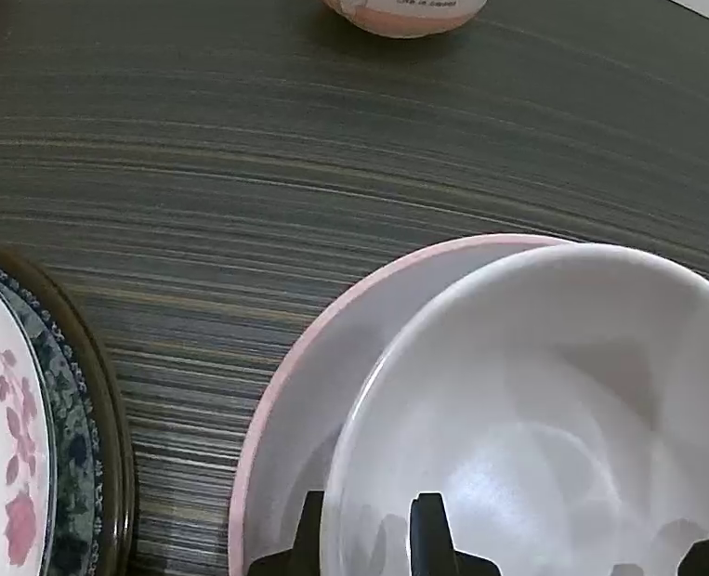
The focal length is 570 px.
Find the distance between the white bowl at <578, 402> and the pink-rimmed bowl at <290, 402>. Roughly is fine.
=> about 3 inches
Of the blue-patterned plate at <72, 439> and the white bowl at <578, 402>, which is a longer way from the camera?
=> the blue-patterned plate
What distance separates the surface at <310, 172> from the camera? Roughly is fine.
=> about 10 inches
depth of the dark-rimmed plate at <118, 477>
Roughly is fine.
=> about 6 inches
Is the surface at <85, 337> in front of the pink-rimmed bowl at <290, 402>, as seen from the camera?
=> no
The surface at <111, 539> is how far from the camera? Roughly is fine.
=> about 6 inches
